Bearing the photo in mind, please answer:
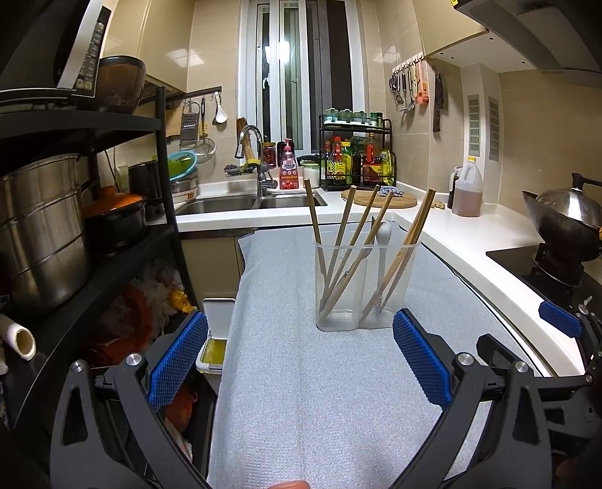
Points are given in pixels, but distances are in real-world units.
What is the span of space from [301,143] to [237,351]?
1.278m

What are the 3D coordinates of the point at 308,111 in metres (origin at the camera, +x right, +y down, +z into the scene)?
(0.045, -0.811, 1.242)

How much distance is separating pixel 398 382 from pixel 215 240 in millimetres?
736

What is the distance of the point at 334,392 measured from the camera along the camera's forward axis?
9.80 inches

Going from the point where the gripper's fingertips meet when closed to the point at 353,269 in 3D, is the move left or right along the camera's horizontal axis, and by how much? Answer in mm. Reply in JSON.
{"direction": "right", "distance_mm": 72}

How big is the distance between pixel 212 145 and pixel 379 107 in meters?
1.015

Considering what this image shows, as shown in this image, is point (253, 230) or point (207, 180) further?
point (207, 180)

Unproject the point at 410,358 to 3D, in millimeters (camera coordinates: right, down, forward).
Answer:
(51, 53, 89)

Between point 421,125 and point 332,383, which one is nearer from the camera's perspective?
point 332,383

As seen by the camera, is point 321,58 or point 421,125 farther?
point 321,58

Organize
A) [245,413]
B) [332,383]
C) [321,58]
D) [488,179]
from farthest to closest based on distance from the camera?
[321,58] > [488,179] > [332,383] > [245,413]

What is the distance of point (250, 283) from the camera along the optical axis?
495 mm

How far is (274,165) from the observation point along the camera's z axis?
4.162ft

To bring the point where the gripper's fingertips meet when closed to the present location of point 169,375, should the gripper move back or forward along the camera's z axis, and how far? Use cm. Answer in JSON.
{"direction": "back", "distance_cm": 6.3}

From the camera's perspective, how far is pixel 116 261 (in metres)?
0.468

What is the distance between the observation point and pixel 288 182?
1.243 m

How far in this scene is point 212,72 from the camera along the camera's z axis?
1.002 m

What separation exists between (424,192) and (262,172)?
791 mm

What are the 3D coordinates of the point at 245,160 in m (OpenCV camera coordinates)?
(-0.287, -0.432, 1.105)

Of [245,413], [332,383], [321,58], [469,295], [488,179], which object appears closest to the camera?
[245,413]

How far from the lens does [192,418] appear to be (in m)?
0.626

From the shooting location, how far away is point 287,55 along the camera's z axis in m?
1.094

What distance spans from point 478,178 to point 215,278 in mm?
1146

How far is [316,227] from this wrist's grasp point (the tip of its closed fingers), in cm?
17.4

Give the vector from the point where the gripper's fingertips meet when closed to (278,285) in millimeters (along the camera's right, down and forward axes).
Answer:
(-49, 51, 355)

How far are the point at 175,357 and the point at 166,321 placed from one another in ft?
2.875

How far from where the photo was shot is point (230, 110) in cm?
111.4
